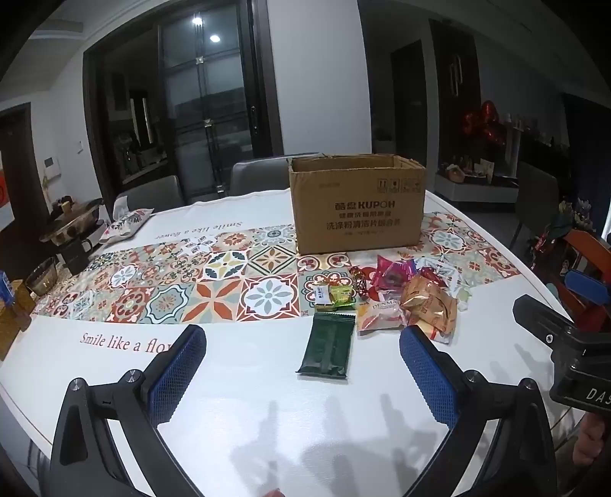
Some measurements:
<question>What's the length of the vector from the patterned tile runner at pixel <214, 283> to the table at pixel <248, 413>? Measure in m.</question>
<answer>0.23 m.</answer>
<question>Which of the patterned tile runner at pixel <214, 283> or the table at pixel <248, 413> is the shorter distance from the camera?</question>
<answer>The table.</answer>
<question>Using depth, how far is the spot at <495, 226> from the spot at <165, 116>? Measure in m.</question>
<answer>3.15 m.</answer>
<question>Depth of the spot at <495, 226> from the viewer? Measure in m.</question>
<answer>1.84 m.</answer>
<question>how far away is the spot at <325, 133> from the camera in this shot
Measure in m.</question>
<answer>1.34 m.</answer>
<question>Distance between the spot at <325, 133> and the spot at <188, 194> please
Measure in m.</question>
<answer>1.09 m.</answer>
